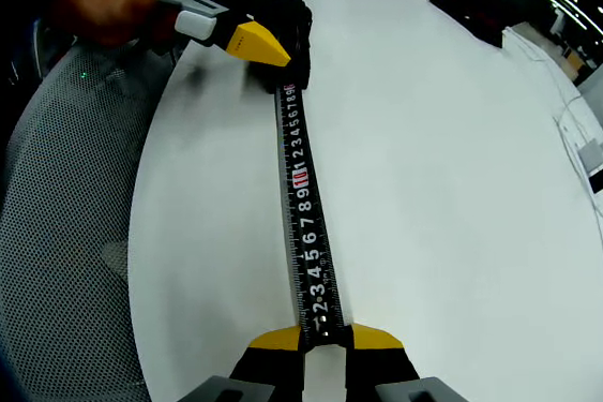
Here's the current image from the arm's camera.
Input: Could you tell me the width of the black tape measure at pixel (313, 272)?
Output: 2.3 centimetres
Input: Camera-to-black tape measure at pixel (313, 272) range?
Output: 11.3 centimetres
